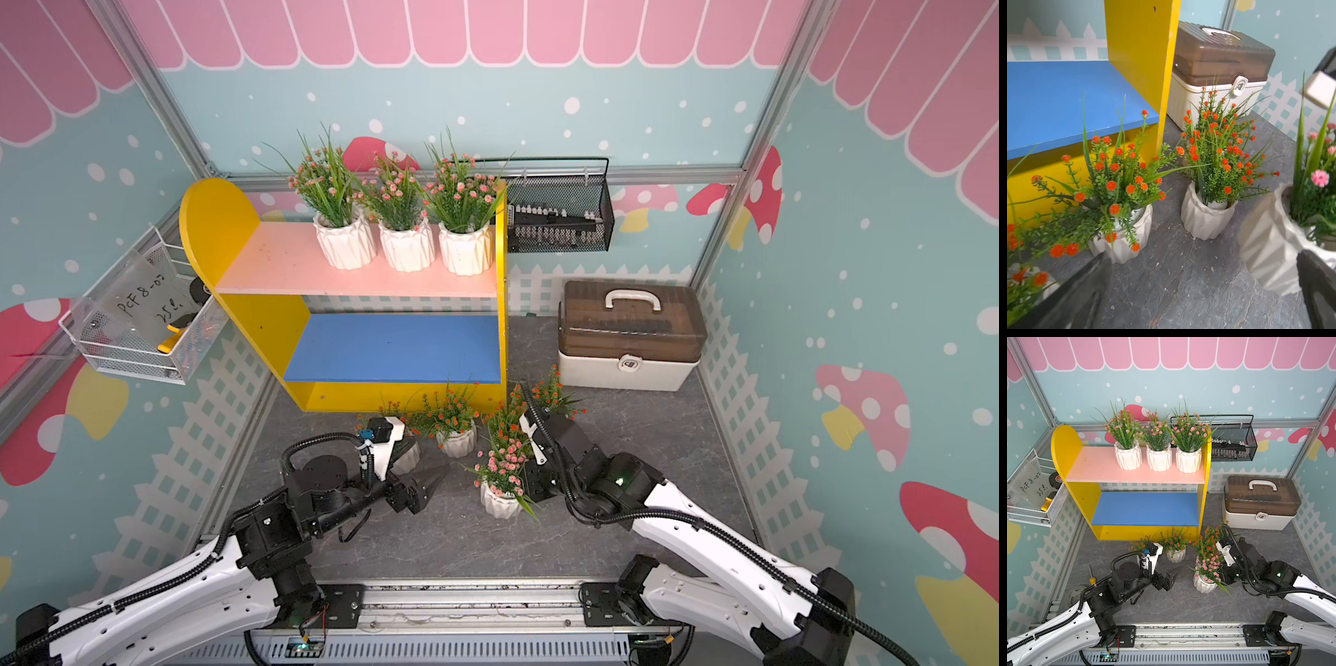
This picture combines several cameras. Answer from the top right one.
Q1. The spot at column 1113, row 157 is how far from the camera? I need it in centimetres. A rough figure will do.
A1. 22

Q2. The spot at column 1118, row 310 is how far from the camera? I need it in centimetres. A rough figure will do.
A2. 26

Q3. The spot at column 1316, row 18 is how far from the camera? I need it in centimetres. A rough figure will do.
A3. 48

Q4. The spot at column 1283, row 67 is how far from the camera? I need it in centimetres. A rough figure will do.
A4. 60

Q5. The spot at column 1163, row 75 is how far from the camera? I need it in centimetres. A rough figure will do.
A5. 26

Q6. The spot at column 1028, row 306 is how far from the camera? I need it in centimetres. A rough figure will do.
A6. 14

